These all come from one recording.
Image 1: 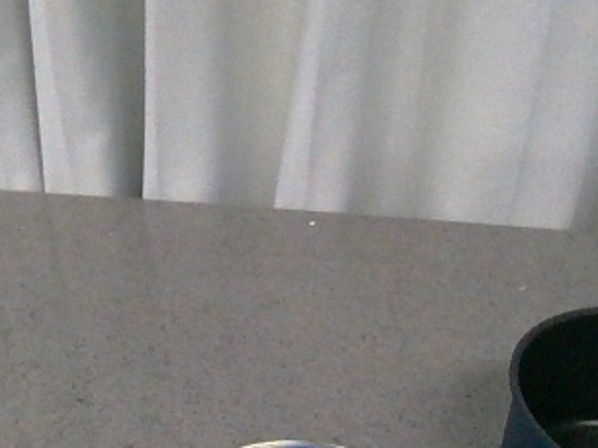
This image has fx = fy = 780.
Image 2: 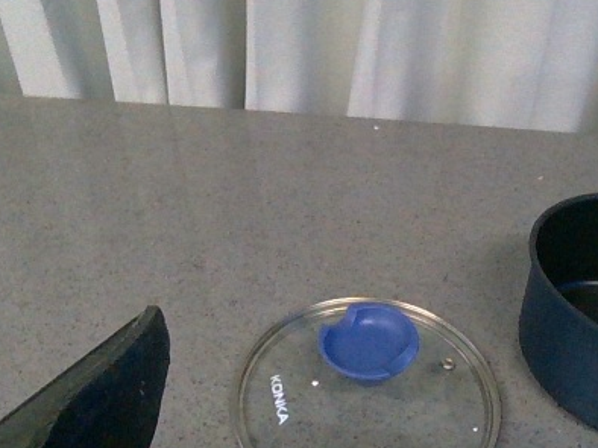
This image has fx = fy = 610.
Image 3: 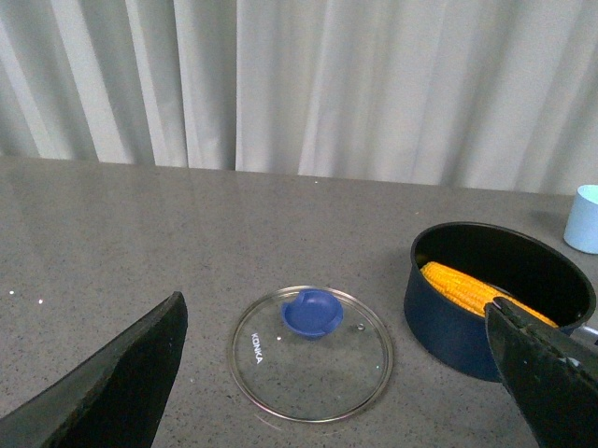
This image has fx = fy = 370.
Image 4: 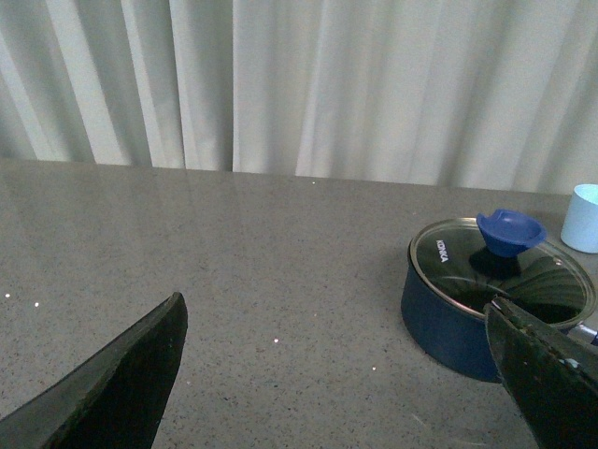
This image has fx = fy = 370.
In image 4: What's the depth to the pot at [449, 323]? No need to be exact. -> 341 mm
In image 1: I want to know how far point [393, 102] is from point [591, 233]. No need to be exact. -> 221 mm
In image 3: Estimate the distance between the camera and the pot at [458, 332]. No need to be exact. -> 343 mm
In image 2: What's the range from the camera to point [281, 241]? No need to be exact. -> 538 mm
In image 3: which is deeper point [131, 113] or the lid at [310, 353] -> point [131, 113]
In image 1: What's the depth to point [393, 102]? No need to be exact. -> 726 mm
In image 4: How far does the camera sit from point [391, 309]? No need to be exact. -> 438 mm
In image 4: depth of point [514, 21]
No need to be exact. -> 566 mm
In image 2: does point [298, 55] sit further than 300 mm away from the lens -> yes
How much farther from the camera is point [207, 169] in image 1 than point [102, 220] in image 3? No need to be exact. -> 136 mm
